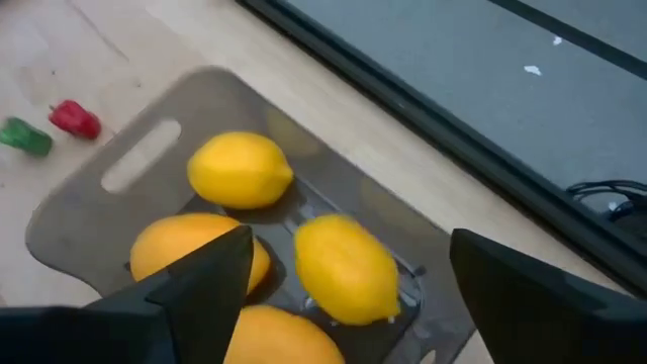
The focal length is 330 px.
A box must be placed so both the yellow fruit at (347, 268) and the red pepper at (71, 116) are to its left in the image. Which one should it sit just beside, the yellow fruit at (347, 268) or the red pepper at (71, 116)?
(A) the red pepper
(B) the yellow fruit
B
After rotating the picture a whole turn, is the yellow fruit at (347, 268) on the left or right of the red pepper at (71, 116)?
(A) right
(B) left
A
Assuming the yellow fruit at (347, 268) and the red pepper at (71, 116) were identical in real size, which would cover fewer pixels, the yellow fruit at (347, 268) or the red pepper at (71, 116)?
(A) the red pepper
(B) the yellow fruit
A
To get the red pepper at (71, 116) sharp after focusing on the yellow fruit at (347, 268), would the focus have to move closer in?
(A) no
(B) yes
A
